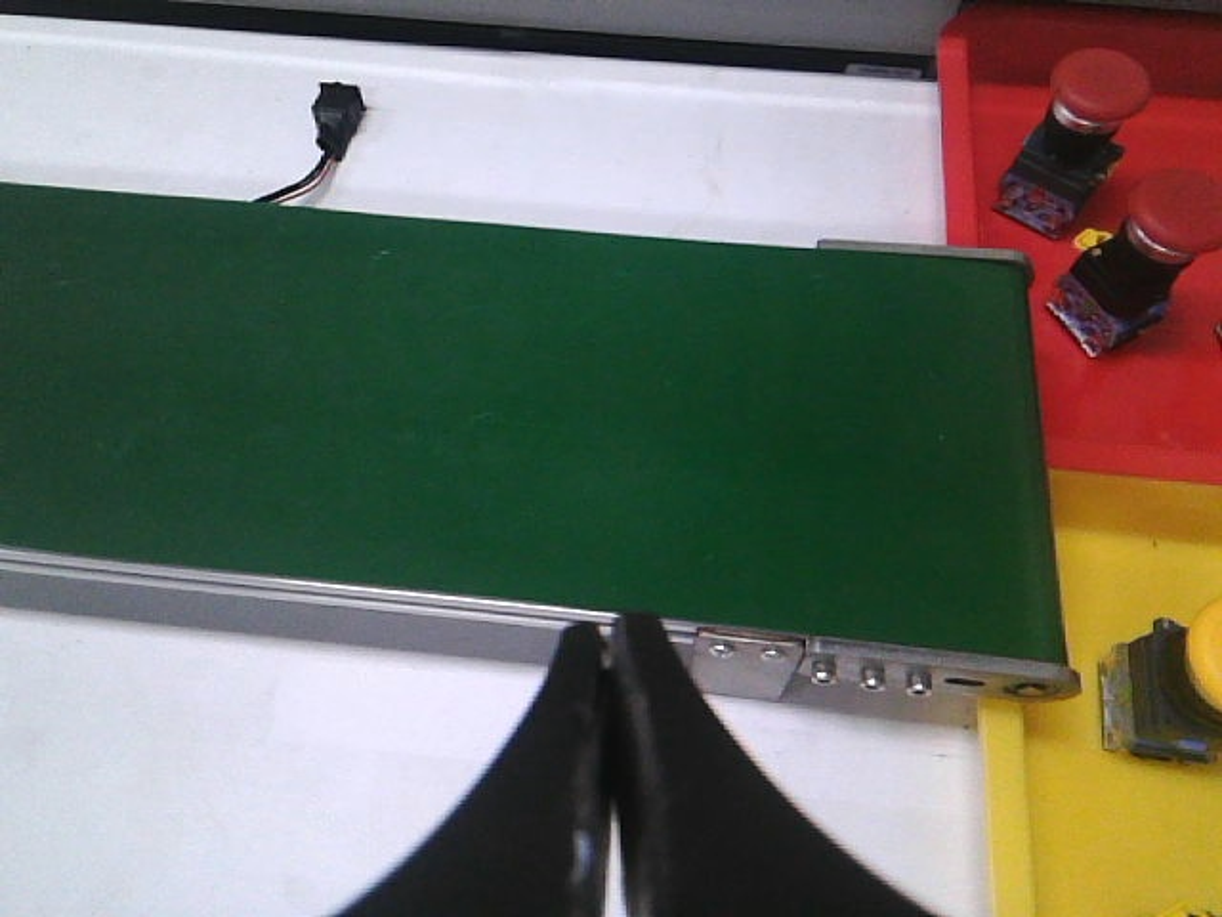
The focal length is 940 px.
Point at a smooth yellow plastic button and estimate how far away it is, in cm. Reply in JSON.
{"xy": [1207, 629], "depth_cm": 27.6}
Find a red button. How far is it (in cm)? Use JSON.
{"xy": [1100, 85], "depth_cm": 37.8}
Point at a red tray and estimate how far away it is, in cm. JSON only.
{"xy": [1138, 409], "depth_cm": 39.5}
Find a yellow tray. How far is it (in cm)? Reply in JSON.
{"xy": [1100, 831], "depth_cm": 32.0}
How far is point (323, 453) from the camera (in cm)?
31.9
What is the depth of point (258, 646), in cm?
36.0
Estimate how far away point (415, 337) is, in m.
0.340
